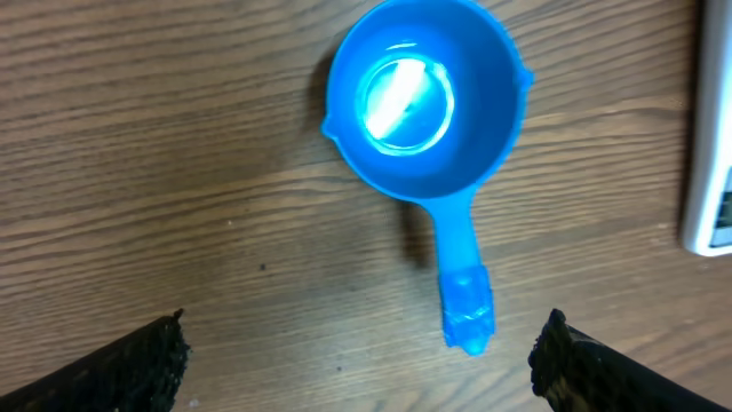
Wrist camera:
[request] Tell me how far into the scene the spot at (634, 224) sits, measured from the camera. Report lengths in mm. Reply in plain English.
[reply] It's 239 millimetres away.
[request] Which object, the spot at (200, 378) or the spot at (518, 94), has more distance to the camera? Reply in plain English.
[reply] The spot at (200, 378) is the farther one.
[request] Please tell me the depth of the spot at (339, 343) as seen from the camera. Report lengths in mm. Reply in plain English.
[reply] I'd say 236 millimetres.
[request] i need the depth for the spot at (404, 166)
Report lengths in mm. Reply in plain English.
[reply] 204 millimetres or so.
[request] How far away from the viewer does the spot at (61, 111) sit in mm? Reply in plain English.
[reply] The depth is 187 millimetres.
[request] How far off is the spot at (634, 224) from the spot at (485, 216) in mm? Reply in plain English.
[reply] That's roughly 103 millimetres.
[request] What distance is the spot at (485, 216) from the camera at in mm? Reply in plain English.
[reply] It's roughly 226 millimetres from the lens.
